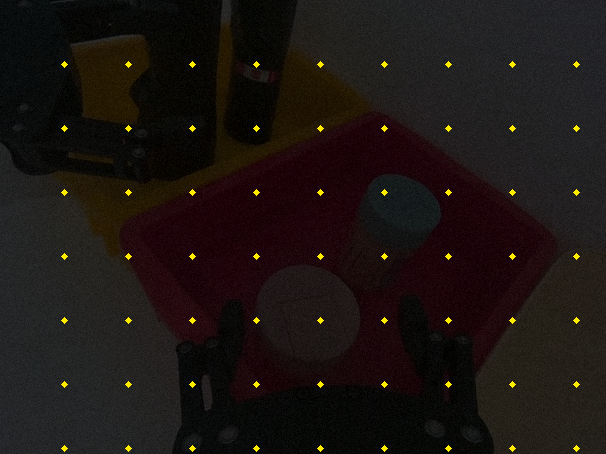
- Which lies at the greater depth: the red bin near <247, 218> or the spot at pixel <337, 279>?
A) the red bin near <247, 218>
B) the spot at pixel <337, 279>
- A
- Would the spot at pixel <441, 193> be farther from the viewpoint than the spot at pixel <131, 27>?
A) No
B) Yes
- B
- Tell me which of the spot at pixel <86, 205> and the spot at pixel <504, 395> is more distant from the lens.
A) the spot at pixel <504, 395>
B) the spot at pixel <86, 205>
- A
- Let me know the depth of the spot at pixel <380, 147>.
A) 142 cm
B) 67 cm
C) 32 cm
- C
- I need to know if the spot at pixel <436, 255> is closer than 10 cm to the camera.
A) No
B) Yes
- A
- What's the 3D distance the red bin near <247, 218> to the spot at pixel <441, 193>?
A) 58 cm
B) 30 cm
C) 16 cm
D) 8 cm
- C
